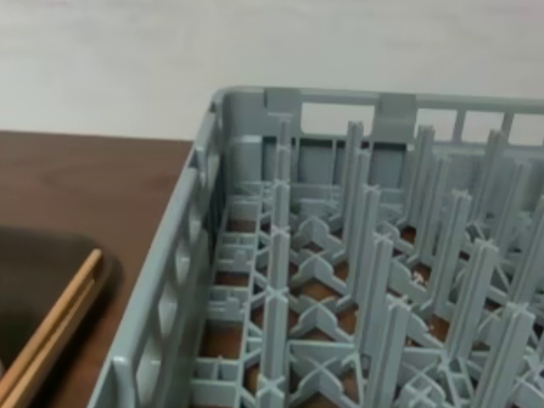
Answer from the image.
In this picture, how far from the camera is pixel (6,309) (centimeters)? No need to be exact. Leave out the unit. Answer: 36
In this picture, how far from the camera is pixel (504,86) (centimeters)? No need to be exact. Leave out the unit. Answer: 57
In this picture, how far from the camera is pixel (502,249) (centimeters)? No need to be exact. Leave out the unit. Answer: 42
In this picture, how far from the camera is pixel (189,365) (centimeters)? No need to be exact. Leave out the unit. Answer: 29
